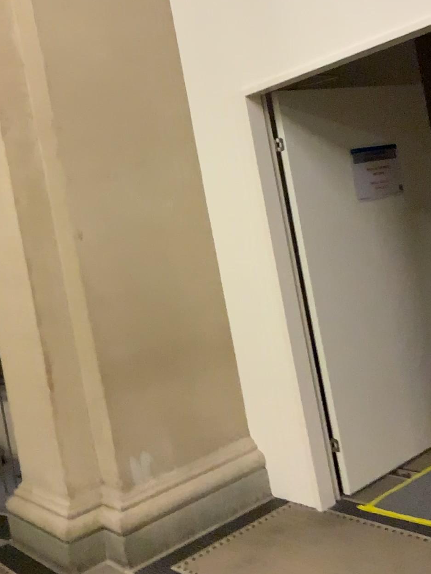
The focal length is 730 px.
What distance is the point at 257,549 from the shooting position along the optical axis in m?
3.23

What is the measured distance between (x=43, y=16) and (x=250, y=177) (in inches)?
48.5

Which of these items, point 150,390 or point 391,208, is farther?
point 391,208

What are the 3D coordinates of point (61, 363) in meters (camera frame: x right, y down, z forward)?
(-0.73, 0.36, 3.46)

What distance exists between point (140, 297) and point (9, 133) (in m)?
1.00

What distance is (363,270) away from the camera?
3930mm

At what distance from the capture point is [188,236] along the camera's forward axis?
12.4ft

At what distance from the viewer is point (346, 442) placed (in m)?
3.78

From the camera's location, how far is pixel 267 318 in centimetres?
359

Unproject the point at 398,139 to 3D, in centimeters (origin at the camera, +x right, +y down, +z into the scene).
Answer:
(105, -85, 417)

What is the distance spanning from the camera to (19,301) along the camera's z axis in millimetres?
3487

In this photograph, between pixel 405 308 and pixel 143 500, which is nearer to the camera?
pixel 143 500

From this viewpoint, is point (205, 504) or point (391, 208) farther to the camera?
point (391, 208)

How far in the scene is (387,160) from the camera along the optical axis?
161 inches

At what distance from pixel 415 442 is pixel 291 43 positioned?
89.7 inches

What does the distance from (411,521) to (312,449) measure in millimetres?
596

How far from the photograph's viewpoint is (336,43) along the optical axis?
294 centimetres

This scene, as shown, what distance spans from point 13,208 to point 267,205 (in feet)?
3.94

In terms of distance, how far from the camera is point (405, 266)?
418 cm

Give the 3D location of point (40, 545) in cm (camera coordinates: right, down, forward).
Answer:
(-82, 120, 352)

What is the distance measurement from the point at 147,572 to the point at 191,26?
99.9 inches
